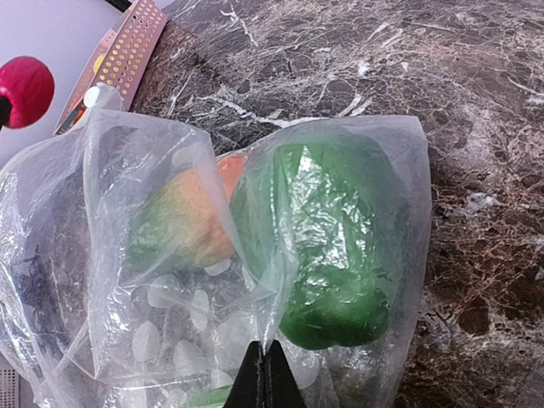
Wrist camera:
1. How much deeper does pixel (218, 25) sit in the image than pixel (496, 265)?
approx. 0.242 m
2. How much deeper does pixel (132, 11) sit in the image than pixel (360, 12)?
approx. 0.227 m
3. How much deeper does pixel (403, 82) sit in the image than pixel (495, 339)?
approx. 0.068 m
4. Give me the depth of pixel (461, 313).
approx. 0.105 m
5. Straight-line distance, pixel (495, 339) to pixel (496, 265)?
approx. 0.034 m
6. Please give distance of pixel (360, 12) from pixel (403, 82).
approx. 0.094 m
